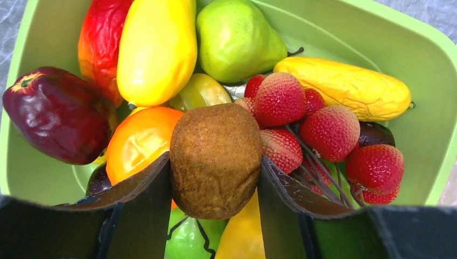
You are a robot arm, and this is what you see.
If the yellow mango and the dark red fruit seen at [56, 113] traded places, would the dark red fruit seen at [56, 113] then be on the right or left of the yellow mango in the photo?
Right.
Tapping the dark red fruit seen at [56, 113] on its right edge sends it which way, toward the centre or away from the centre of the image?
Away from the centre.
If you cropped inward from the left edge of this photo, which would be cut off first, the yellow mango or the green pear?
The yellow mango.
Would a robot that believes the long yellow fruit seen at [345, 87] is further right than the green pear in this view be mistaken?
No.
With only the camera's flash as light, would the yellow mango receive less flash light than the brown kiwi-like fruit seen at [215, 158]?
Yes.
Which way should I slide the picture under the crop box to centre the long yellow fruit seen at [345, 87], right or left?
Left.
